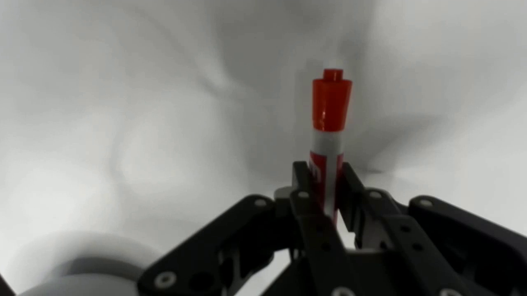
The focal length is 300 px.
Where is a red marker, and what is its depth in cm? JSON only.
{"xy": [332, 87], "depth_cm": 13.8}
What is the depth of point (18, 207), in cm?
22.7
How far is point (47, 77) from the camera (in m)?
0.181
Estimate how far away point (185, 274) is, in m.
0.084
